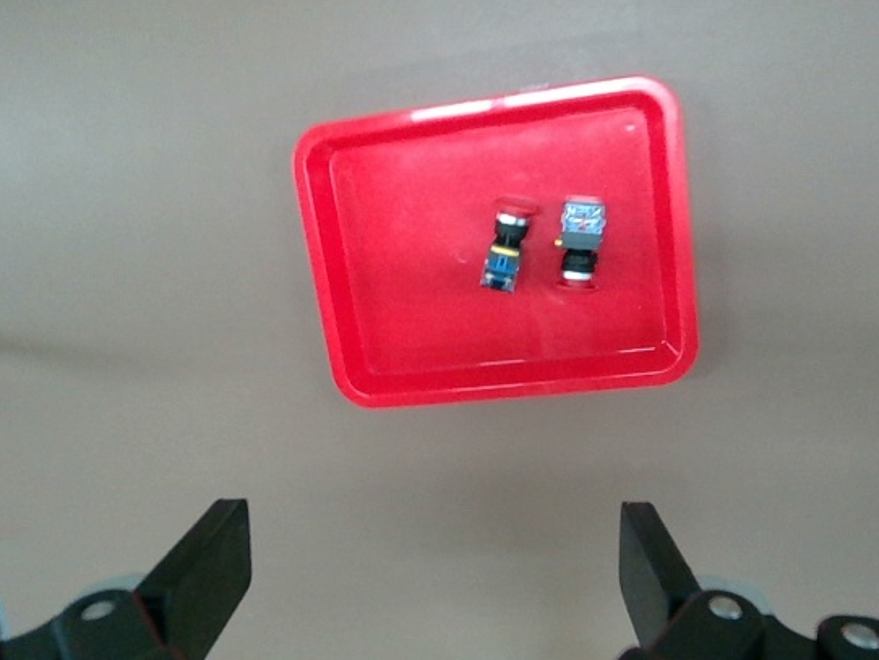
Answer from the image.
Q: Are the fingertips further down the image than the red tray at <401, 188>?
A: Yes
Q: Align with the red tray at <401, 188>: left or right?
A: Left
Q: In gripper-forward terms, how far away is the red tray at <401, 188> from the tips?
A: 41.6cm
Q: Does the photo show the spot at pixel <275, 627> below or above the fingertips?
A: Below
